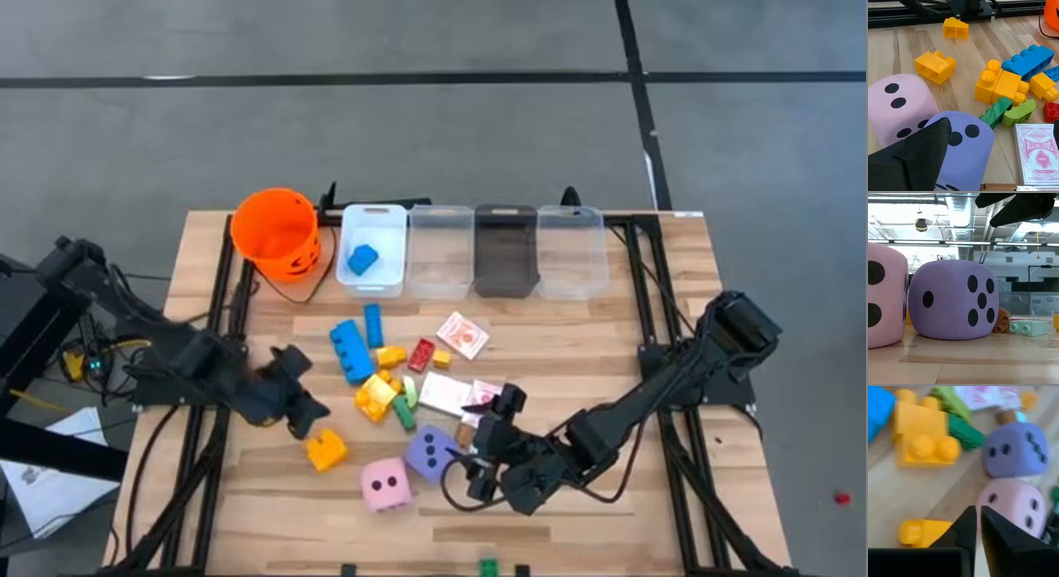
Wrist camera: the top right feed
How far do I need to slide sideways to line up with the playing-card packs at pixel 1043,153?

right by 7.3 cm

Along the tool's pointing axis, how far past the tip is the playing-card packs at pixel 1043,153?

11.0 cm

